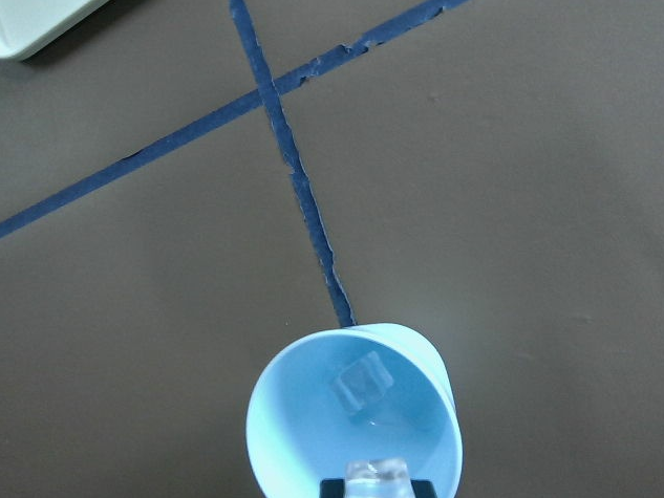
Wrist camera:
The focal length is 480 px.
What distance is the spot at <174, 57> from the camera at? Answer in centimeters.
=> 28.4 cm
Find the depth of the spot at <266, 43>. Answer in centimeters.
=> 26.6 cm
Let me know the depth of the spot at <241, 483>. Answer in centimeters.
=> 27.4 cm
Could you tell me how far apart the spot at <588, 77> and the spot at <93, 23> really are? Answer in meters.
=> 0.284 m
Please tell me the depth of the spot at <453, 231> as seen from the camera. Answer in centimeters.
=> 23.7 cm
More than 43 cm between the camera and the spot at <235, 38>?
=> nope
